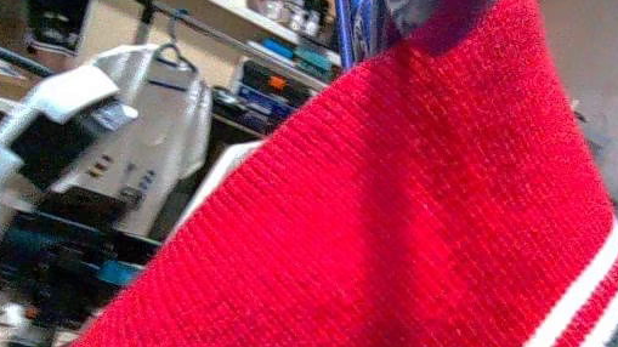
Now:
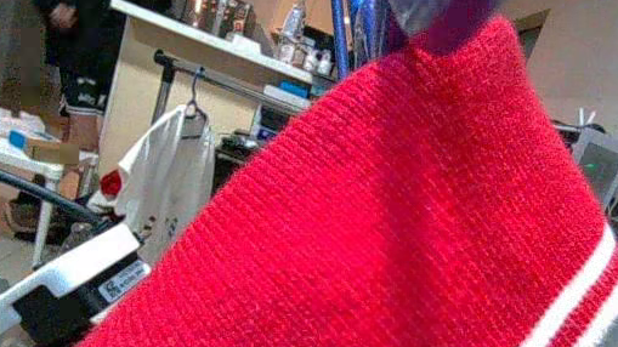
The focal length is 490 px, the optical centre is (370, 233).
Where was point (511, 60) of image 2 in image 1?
moved
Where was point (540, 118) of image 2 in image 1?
moved
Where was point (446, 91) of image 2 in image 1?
moved
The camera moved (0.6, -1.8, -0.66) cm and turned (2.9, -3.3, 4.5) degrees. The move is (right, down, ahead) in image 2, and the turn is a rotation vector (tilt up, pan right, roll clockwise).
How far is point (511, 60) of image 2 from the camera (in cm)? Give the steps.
Same point in image 1: it moved, so can't triangulate
Depth by eye: about 6.8 cm
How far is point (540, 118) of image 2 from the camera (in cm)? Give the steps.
Same point in image 1: it moved, so can't triangulate
Depth by eye: about 7.0 cm
